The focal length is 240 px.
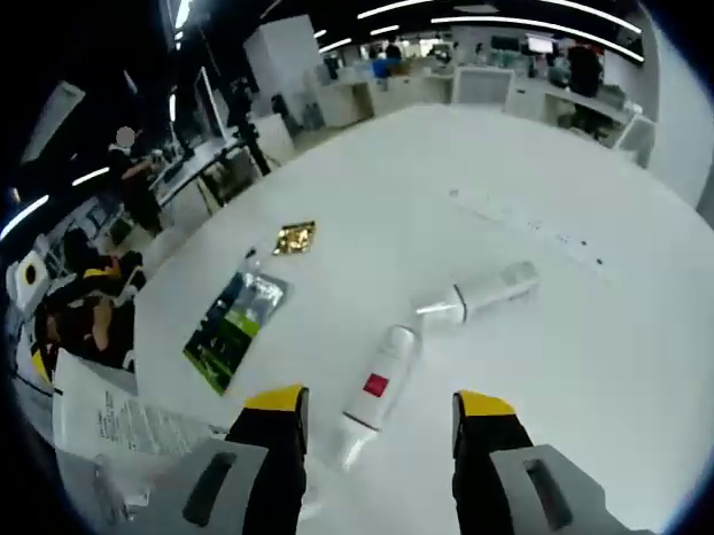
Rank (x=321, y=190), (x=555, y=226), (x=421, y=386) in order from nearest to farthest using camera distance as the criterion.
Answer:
1. (x=421, y=386)
2. (x=555, y=226)
3. (x=321, y=190)

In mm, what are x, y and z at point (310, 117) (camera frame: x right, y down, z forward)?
(-829, -2559, 3530)

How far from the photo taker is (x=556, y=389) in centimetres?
13.0

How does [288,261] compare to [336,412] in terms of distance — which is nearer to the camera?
[336,412]

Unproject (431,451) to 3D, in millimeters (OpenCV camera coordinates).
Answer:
(53, 137, 136)

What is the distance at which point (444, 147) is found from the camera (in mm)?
450

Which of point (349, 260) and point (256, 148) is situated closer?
point (349, 260)

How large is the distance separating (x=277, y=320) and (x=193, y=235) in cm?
43.8

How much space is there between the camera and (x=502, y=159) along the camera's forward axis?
37.5 centimetres

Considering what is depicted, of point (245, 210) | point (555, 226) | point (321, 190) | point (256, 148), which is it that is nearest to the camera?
point (555, 226)

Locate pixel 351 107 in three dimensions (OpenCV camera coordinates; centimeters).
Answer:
(-11.7, -239.3, 305.7)

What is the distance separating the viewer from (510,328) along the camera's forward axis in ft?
0.594

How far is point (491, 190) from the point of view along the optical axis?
0.316m

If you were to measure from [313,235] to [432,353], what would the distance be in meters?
0.231

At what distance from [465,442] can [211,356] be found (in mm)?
289

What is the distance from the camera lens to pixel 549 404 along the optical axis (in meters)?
0.125

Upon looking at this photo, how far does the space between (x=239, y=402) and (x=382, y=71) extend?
3034 millimetres

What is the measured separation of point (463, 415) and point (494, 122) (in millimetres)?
749

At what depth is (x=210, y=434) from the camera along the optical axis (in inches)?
7.10

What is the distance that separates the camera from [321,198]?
0.417 m

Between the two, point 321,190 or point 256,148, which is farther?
point 256,148

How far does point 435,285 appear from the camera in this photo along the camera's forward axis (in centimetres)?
23.5

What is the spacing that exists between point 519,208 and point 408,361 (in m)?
0.264
